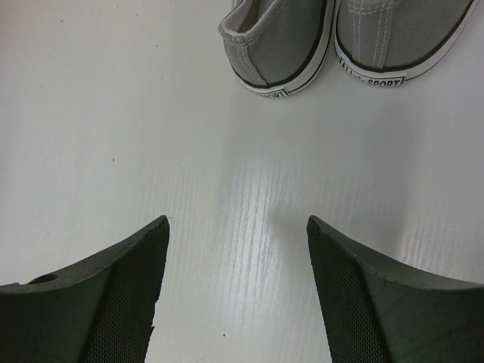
[request] how far is the grey shoe at [276, 39] away from the gripper tips
Use centimeters.
[reply] ~9.6 centimetres.
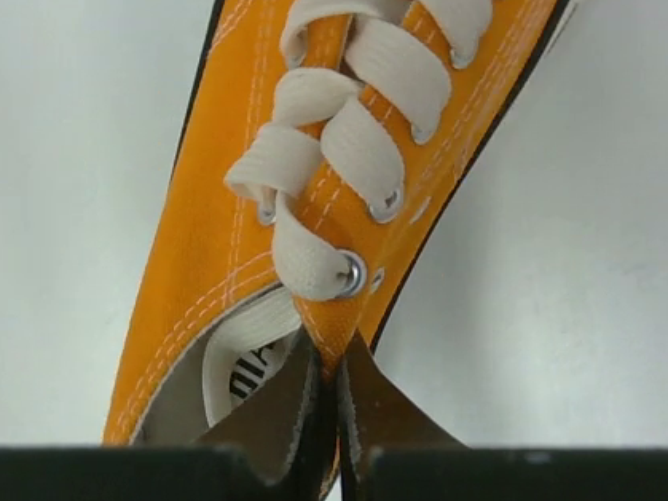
[request] how far is the orange shoe at [394, 0] away from the gripper tips
Use centimeters.
[reply] ~7.6 centimetres.
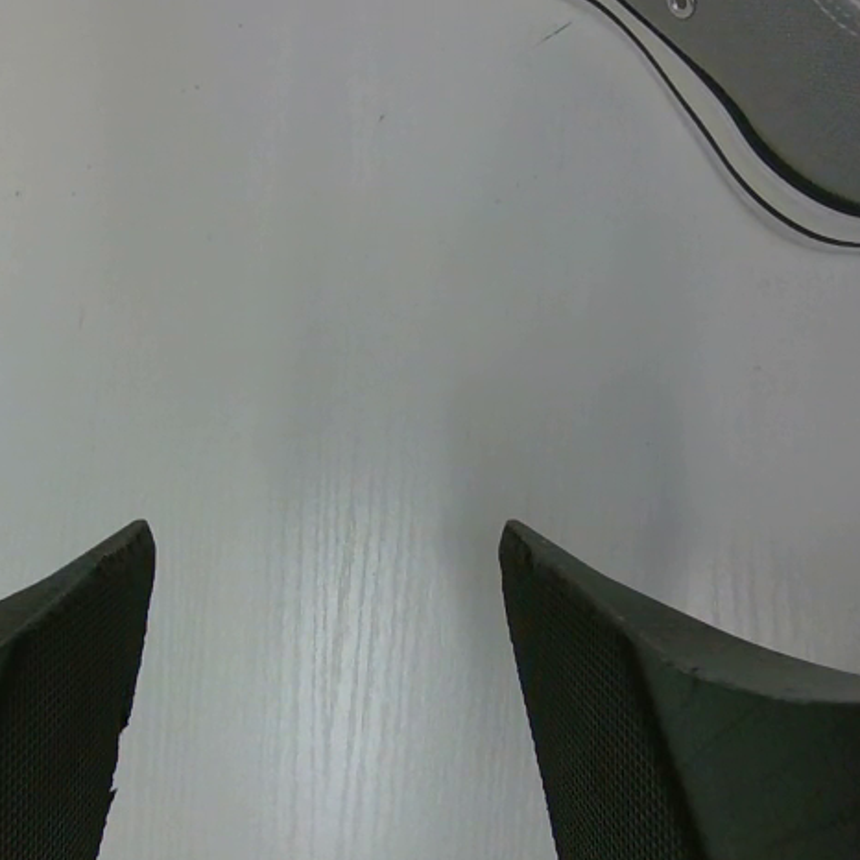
[request] how far is the grey shoe at [739, 50] away from the gripper tips
Use centimeters.
[reply] ~17.8 centimetres.
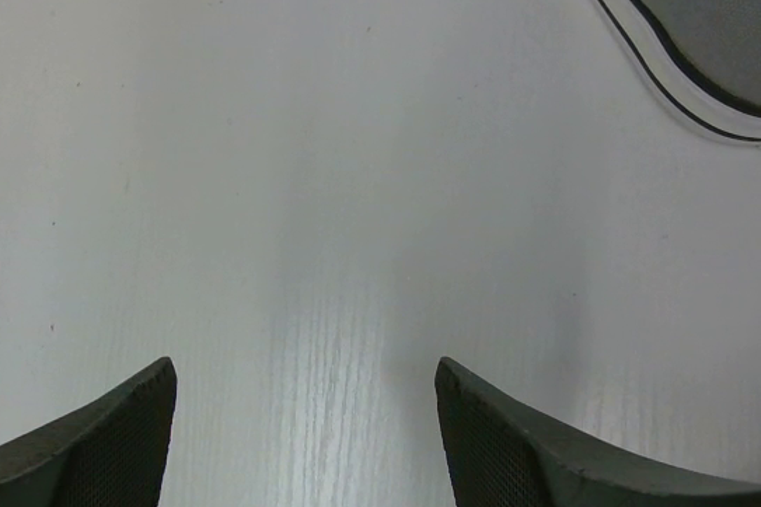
[request] how far is the shoe at [684, 14] away from the gripper tips
Use centimeters.
[reply] ~18.3 centimetres.
